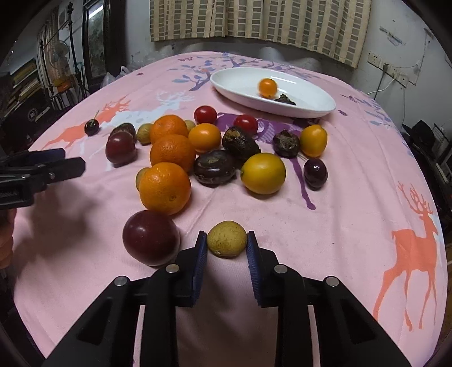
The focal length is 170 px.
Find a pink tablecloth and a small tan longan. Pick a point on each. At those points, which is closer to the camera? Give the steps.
Pink tablecloth: pixel (353, 214), depth ≈ 14.5 cm
Small tan longan: pixel (226, 238), depth ≈ 11.0 cm
Comparison: 11.0 < 14.5
Answer: small tan longan
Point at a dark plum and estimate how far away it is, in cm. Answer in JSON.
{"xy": [150, 237], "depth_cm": 9.7}
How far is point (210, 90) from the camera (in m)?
0.309
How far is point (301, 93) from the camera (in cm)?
32.8
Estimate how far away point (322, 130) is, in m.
0.177
